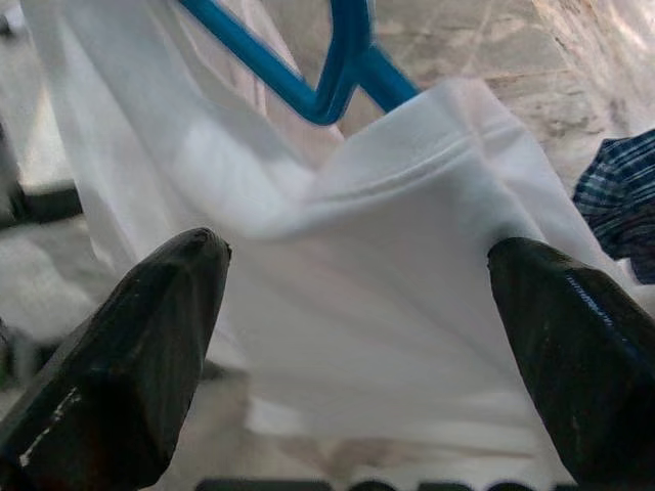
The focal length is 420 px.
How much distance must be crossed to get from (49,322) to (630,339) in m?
0.804

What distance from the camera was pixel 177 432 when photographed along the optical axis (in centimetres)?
7.1

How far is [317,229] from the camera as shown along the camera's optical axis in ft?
0.357

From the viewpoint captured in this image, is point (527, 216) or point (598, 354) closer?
point (598, 354)

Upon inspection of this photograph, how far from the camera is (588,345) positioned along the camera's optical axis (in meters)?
0.065

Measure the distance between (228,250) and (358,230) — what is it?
3.2 cm

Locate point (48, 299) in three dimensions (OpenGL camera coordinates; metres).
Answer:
(-0.464, -0.093, -0.687)

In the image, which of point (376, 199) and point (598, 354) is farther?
point (376, 199)

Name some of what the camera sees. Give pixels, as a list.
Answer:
- blue hanger (328,72)

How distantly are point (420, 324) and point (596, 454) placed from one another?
5.9cm

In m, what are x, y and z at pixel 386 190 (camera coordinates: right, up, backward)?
(0.013, 0.012, -0.095)

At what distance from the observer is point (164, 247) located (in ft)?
0.283

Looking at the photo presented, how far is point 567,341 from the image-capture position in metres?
0.069

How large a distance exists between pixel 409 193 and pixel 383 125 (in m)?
0.017

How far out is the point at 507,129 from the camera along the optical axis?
98 mm

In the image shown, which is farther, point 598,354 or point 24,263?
point 24,263

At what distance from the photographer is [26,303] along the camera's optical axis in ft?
2.219

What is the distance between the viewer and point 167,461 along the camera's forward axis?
66 millimetres
